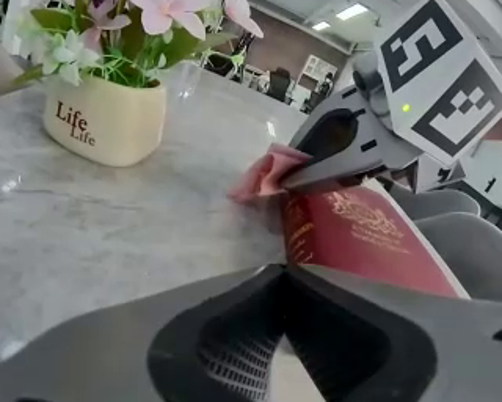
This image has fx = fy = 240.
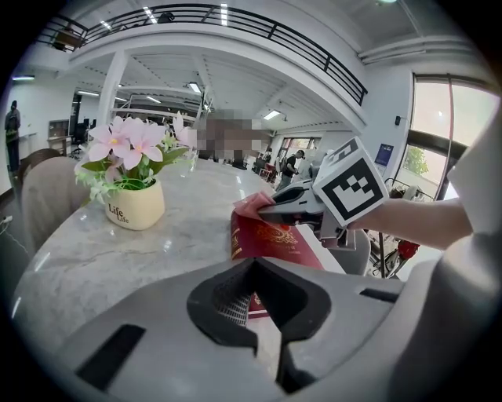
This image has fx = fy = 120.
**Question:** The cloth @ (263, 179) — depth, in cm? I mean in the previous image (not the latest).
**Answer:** The camera is separated from the cloth @ (263, 179) by 22.0 centimetres.

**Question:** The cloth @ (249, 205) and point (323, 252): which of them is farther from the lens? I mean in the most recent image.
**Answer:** Of the cloth @ (249, 205) and point (323, 252), the camera is farther from point (323, 252).

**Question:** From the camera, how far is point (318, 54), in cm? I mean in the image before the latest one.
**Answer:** The estimated depth of point (318, 54) from the camera is 426.0 centimetres.

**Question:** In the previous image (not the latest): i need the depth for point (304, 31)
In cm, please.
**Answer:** Point (304, 31) has a depth from the camera of 406.9 centimetres.

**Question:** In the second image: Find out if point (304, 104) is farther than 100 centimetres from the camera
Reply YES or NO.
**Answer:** YES

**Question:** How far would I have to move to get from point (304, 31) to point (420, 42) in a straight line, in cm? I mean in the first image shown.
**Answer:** Measured in 3D, the distance from point (304, 31) to point (420, 42) is 534.3 centimetres.

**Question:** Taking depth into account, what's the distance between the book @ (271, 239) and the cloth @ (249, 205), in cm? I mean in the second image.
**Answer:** The straight-line distance between the book @ (271, 239) and the cloth @ (249, 205) is 7.7 centimetres.

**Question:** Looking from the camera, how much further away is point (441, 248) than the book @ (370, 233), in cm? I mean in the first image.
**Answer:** The difference in camera distance, point (441, 248) minus the book @ (370, 233), is 28.7 centimetres.

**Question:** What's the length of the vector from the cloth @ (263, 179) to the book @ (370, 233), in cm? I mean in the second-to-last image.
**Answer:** Going straight from the cloth @ (263, 179) to the book @ (370, 233) covers 12.0 centimetres.

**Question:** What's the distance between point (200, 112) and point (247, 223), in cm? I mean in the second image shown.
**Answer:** The distance of point (200, 112) from point (247, 223) is about 209.7 centimetres.

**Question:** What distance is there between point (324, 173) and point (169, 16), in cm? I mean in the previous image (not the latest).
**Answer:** A string stretched from point (324, 173) to point (169, 16) would measure 16.7 centimetres.

